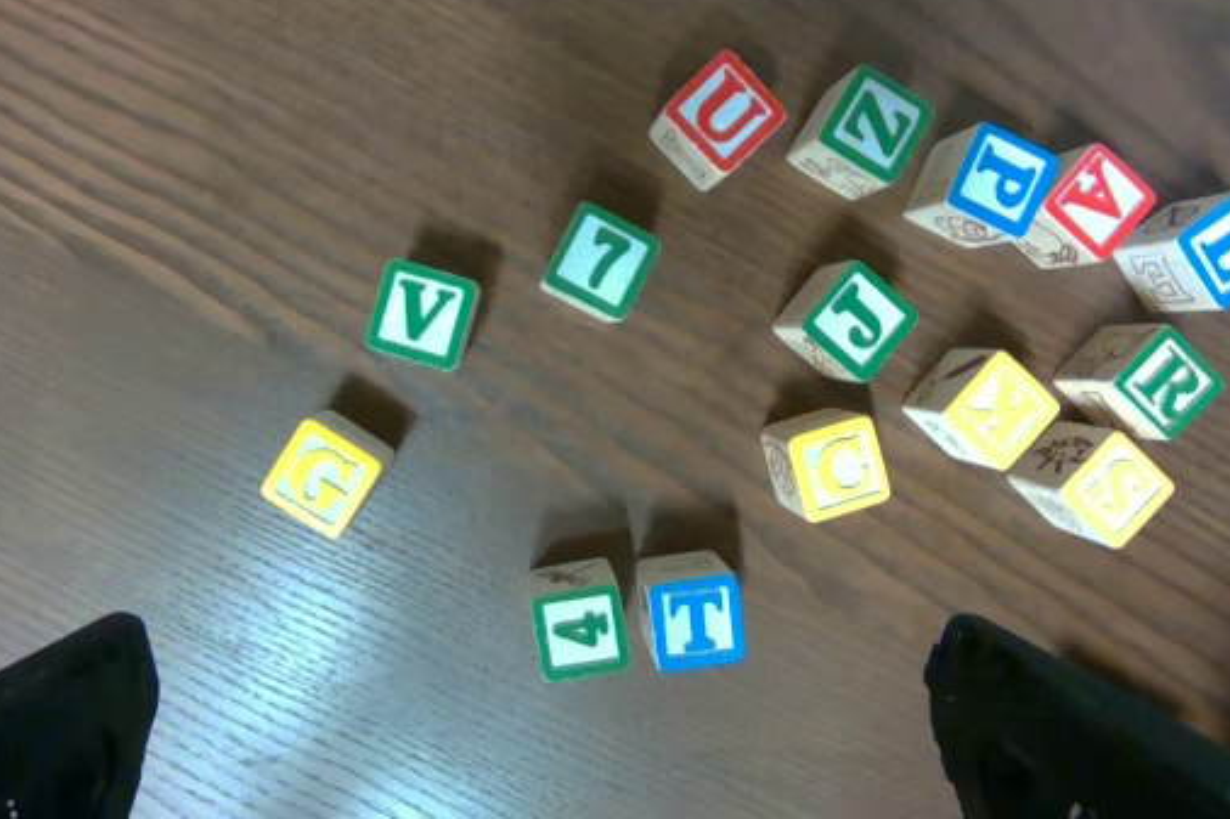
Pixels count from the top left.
What's the minimum gripper opening that fits around the yellow cube @ (331, 462)?
roughly 3.0 centimetres
The yellow cube @ (331, 462) is how far from the camera?
It's 25.6 centimetres away.
How far is the B-sided cube @ (847, 322) from where the picture was taken?
About 25.9 centimetres.
